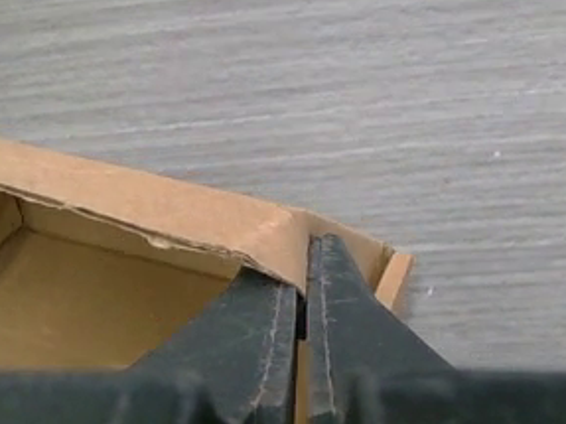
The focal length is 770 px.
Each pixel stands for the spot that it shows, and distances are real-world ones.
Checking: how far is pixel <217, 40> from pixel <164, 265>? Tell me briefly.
Roughly 9.2 cm.
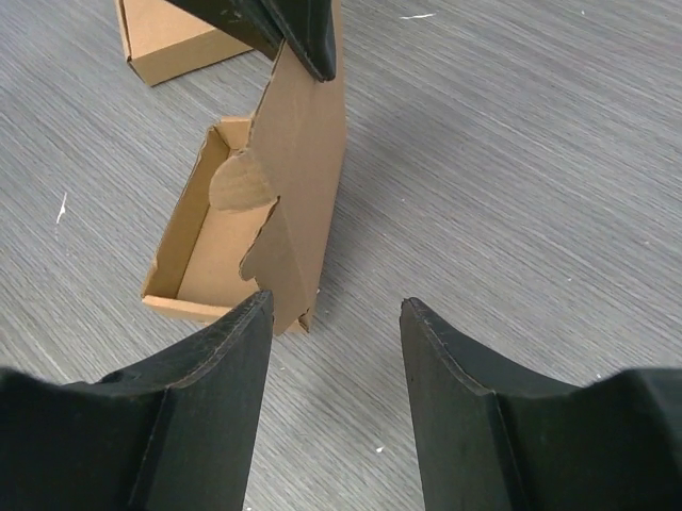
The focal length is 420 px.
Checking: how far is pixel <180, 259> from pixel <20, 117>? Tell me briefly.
Roughly 21.8 cm.
